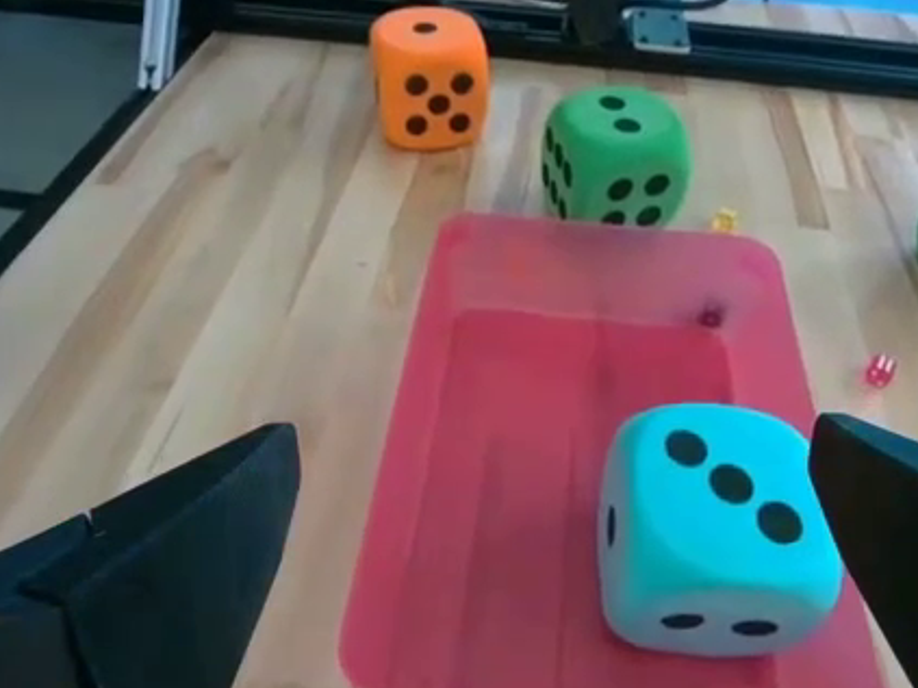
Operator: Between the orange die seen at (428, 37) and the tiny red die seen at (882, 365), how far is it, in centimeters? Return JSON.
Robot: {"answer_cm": 37}
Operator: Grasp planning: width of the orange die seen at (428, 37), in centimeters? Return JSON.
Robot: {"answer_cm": 8}
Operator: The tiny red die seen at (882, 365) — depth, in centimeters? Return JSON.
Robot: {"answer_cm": 40}
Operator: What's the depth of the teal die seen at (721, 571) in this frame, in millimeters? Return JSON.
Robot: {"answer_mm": 245}
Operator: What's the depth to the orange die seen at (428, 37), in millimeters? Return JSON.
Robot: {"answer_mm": 502}
